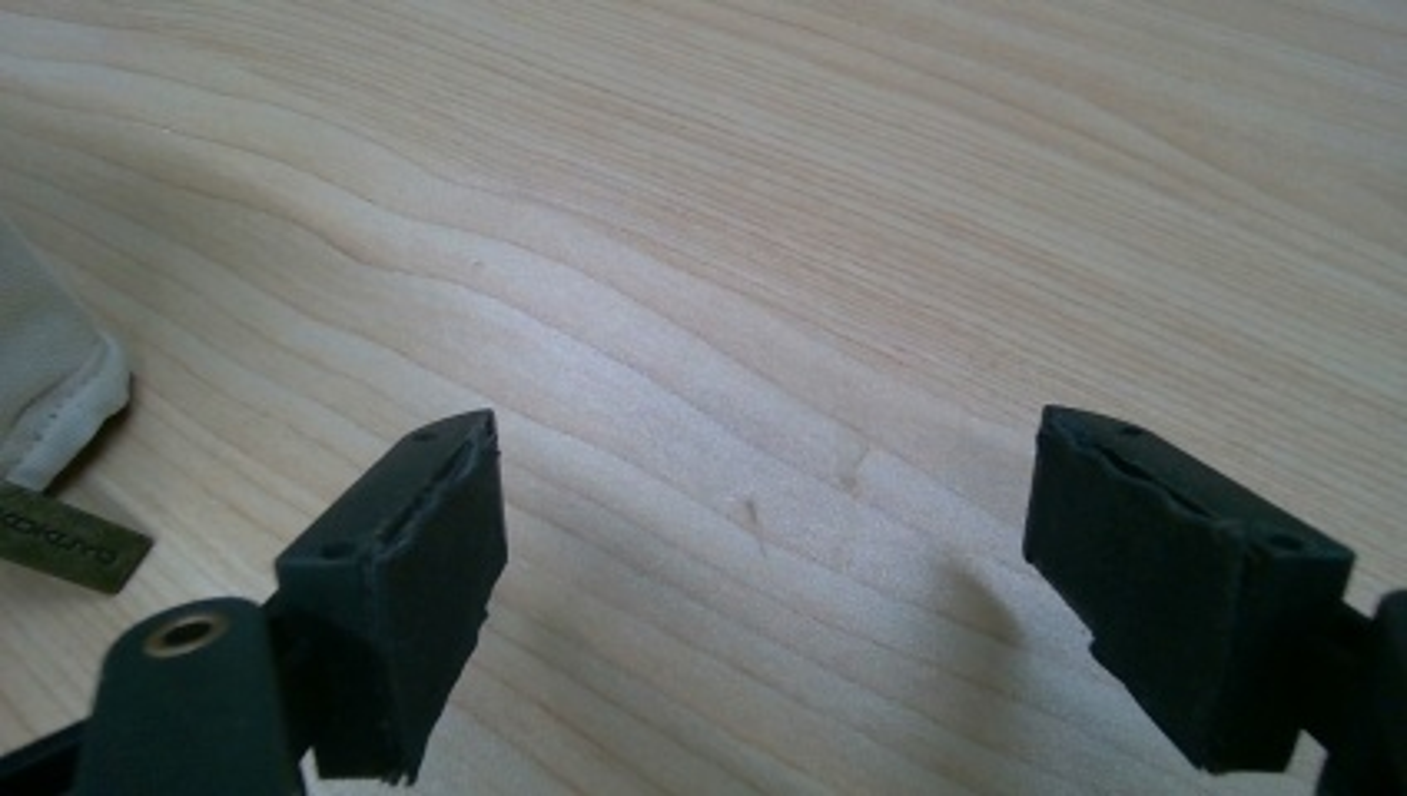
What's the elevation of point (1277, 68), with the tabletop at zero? 0 millimetres
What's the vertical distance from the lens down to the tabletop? 112 millimetres
